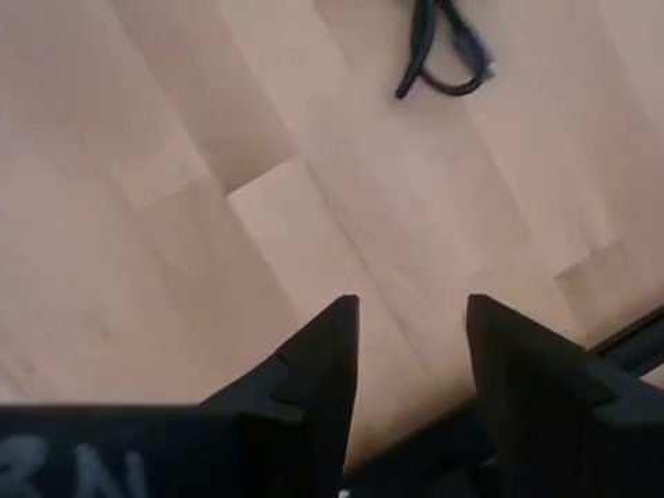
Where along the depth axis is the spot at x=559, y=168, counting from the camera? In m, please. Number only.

0.257

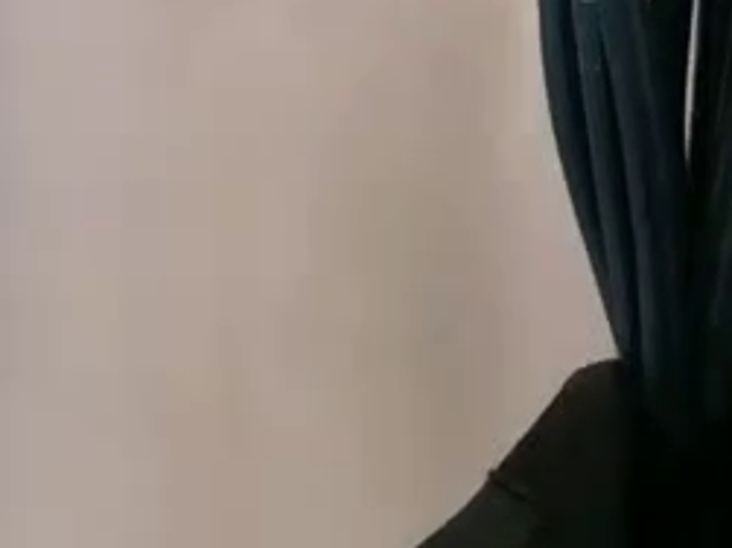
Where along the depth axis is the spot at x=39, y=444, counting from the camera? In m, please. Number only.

0.200

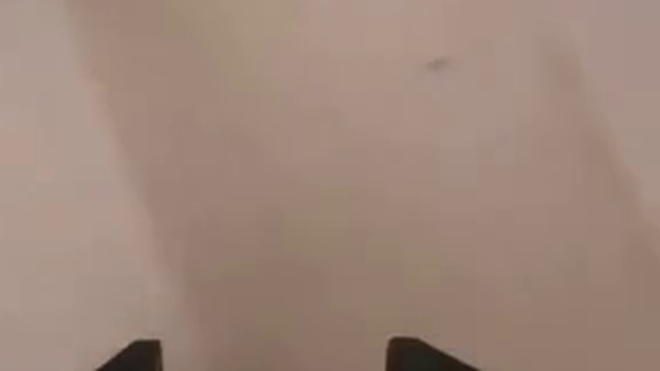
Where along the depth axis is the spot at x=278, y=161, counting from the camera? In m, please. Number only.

0.158

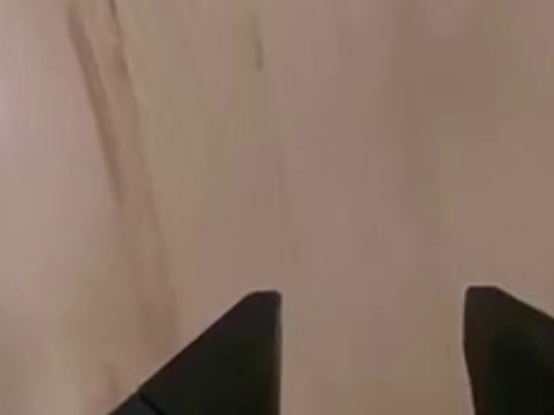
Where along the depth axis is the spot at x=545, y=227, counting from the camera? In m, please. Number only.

0.217

